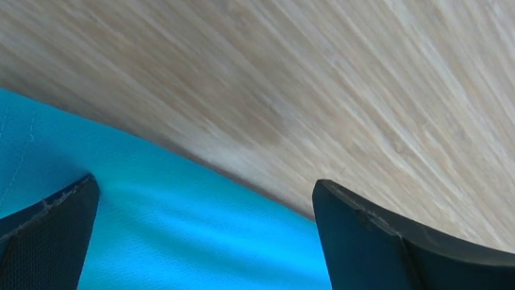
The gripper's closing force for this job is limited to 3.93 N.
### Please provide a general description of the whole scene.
A bright blue piece of fabric lies across the lower left of a light, greyish-brown surface with a wood-grain pattern. Two black gripper fingers extend into the view from the lower corners. The rest of the surface in view appears empty.

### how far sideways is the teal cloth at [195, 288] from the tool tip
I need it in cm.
0.7 cm to the left

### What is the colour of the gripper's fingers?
The gripper's fingers are black.

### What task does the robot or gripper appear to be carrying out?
The gripper appears to be handling or preparing to grasp a piece of fabric lying on a surface.

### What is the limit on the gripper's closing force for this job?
3.93 N

